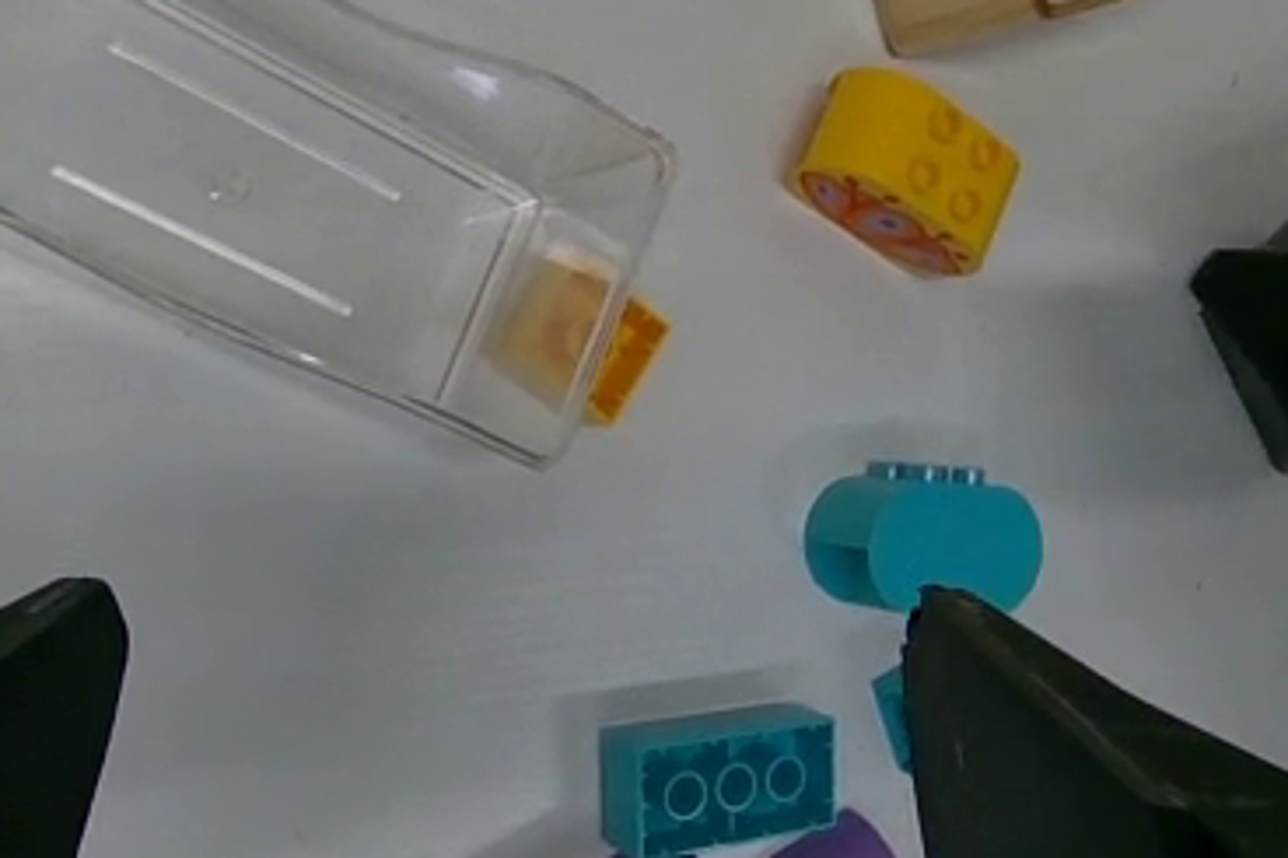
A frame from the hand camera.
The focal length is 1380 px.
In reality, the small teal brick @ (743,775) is 3.6cm wide.
